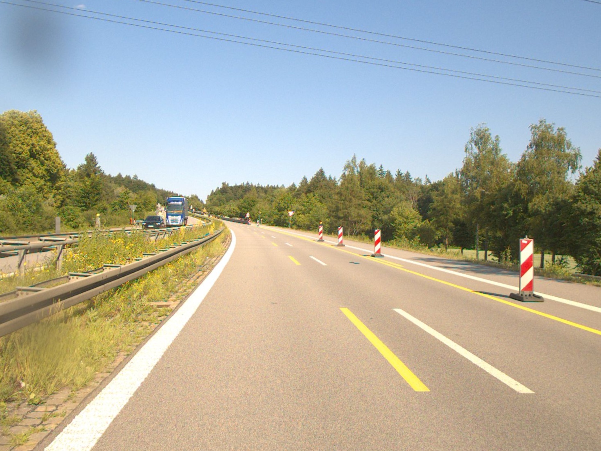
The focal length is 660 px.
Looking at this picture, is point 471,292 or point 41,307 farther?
point 471,292

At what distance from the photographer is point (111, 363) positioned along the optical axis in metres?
7.18

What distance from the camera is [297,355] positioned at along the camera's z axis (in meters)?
7.82

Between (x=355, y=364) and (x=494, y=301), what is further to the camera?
(x=494, y=301)

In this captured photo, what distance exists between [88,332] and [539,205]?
210 feet

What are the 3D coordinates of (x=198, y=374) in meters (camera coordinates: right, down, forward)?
(-1.07, 1.47, 6.83)

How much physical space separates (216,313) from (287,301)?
2.14 metres

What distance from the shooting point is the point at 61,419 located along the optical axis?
5128 millimetres

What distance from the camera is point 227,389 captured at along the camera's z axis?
610 cm

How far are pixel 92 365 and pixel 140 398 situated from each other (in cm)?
121

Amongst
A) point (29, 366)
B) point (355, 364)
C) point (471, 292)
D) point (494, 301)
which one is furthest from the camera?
point (471, 292)

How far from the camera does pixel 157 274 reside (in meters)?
14.6

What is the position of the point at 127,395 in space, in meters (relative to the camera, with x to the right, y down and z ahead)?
(-1.56, 1.46, 5.90)

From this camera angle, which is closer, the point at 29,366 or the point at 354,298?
the point at 29,366

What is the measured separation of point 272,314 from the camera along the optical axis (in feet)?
36.7

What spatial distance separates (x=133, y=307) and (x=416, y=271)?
39.6 ft

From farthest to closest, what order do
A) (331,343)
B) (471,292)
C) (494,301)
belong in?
1. (471,292)
2. (494,301)
3. (331,343)

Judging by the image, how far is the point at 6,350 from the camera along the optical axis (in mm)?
6005

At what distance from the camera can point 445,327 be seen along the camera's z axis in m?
10.1

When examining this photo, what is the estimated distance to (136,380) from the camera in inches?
255

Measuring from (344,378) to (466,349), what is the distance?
223 cm

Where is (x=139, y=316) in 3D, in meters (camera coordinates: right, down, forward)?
(-2.51, 1.35, 10.20)

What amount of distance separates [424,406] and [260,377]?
1731 millimetres
